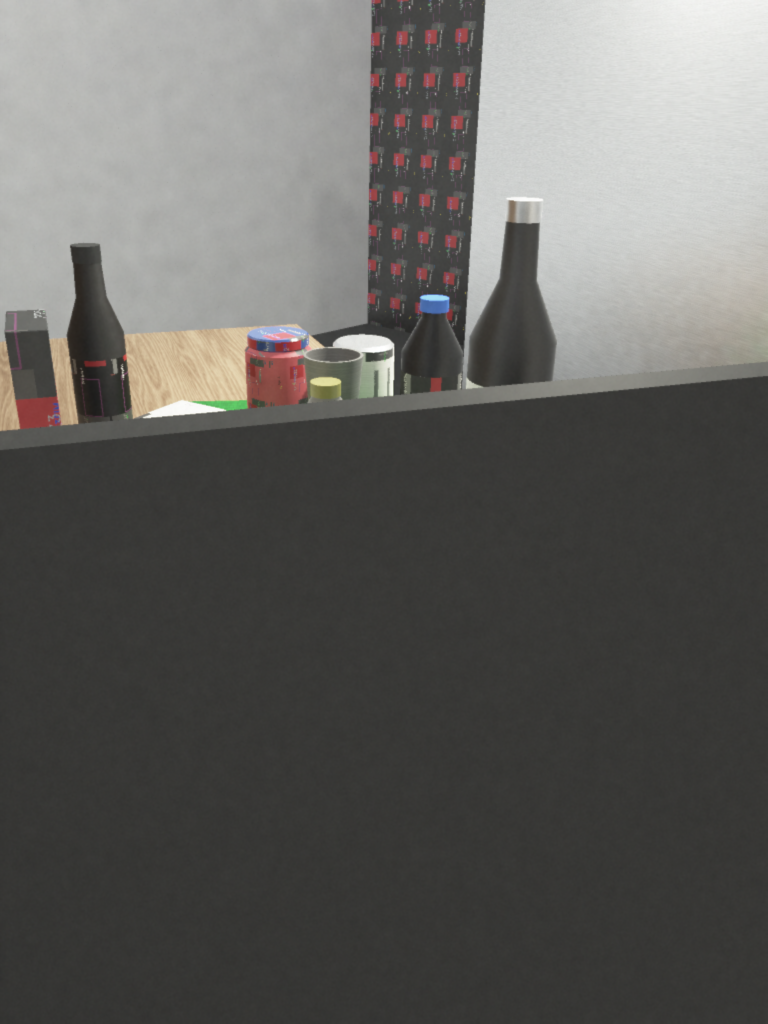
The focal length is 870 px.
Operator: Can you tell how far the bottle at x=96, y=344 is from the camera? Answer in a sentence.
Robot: The depth is 92.4 cm.
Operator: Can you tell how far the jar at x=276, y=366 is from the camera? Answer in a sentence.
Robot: The depth is 103.8 cm.
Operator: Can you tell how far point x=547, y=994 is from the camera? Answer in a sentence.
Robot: The depth is 53.1 cm.
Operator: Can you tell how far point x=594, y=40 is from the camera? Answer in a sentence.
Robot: The depth is 124.2 cm.
